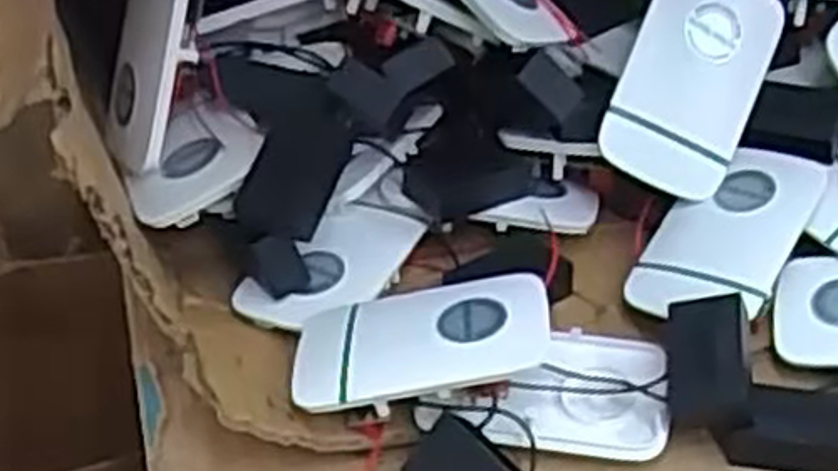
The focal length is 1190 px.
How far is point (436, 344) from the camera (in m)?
0.45
